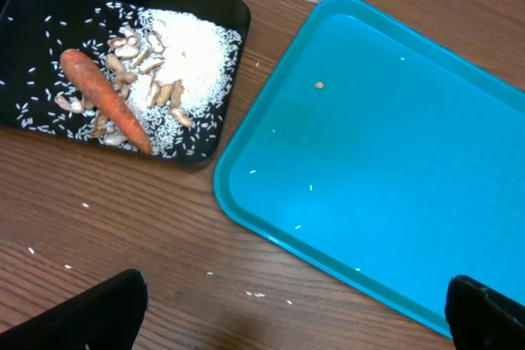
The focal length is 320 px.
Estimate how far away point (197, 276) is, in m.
0.299
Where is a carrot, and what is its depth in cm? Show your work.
Pixel: (81, 71)
Endpoints: (64, 53), (151, 146)
Apparent size = sqrt((151 - 64)^2 + (146 - 53)^2) = 127 px
Actual size ≈ 11.7 cm
Distance from the camera = focal length * actual size / apparent size = 320 * 11.7 / 127 = 29.5 cm
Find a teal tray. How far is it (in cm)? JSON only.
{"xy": [418, 179], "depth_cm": 35.3}
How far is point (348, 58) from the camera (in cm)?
37.5
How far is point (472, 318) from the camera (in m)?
0.082
